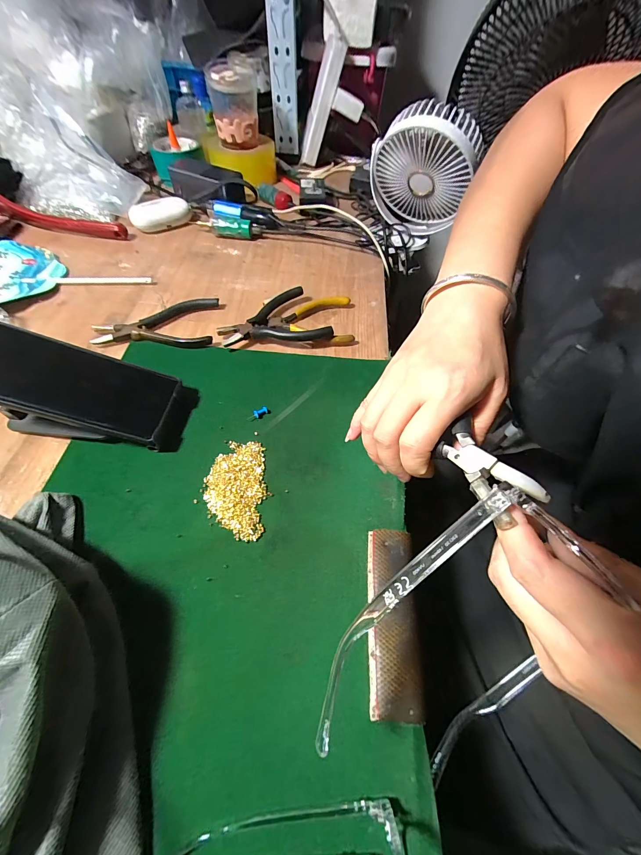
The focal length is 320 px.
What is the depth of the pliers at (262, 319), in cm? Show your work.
Opposite edges: (223, 341), (333, 334)
Physical span parallel to the image plane ≈ 13.7 cm
Span in the image = √((333 - 223)² + (341 - 334)²) = 110 px
Distance from the camera = focal length × physical span / span in the image = 320 × 13.7 / 110 = 39.9 cm
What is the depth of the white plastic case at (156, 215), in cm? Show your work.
Opposite edges: (130, 223), (190, 206)
Physical span parallel to the image plane ≈ 10.2 cm
Span in the image = √((190 - 130)² + (223 - 206)²) = 62 px
Distance from the camera = focal length × physical span / span in the image = 320 × 10.2 / 62 = 52.6 cm
